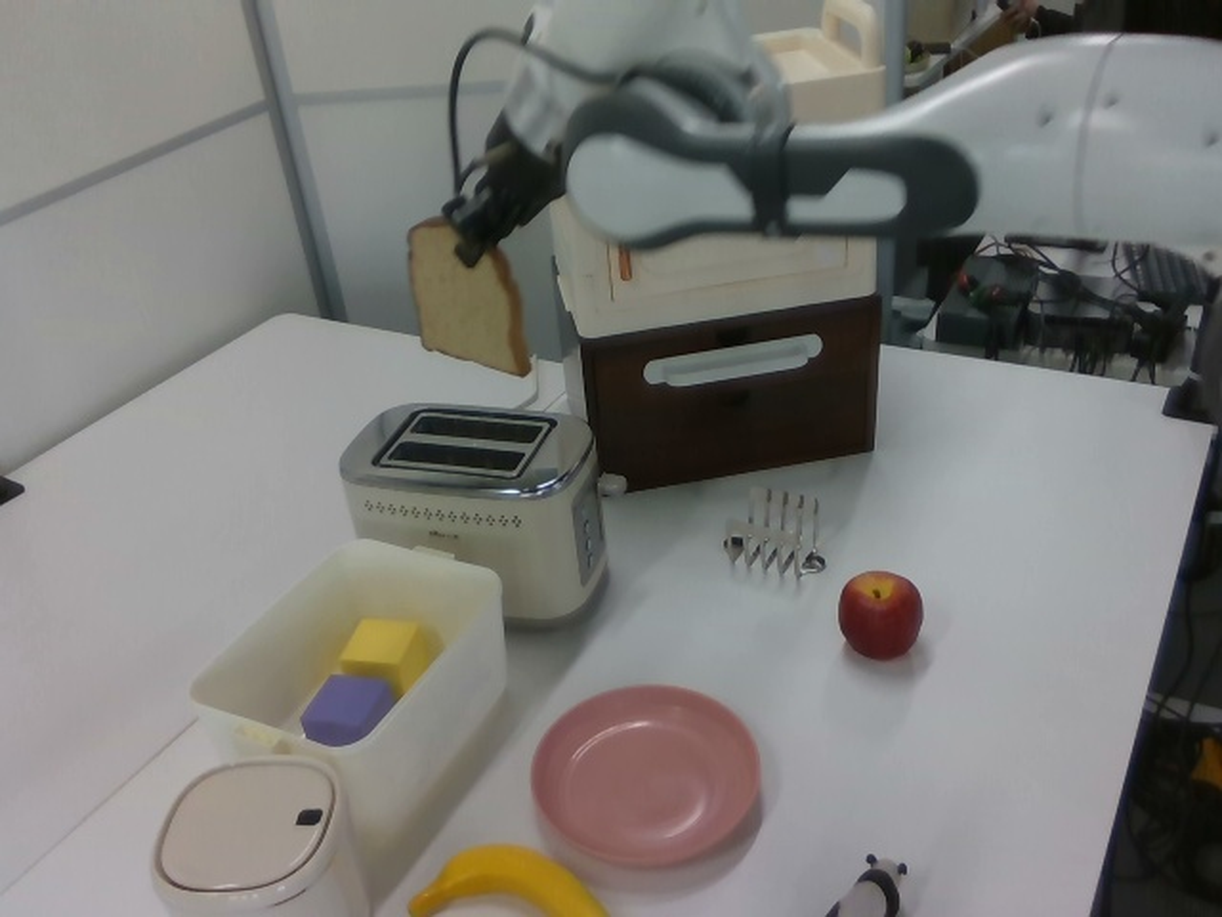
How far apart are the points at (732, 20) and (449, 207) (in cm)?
27.1
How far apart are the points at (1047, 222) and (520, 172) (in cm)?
39.4
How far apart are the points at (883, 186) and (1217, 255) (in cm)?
18.2
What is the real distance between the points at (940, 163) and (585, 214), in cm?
22.1
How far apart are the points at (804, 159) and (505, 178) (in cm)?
30.4
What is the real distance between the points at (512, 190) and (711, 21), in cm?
21.9
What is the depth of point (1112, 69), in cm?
60.1
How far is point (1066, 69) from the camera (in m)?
0.612
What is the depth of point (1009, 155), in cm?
62.1
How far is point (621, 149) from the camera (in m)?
0.692
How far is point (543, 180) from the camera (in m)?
0.876
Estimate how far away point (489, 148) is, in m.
0.886
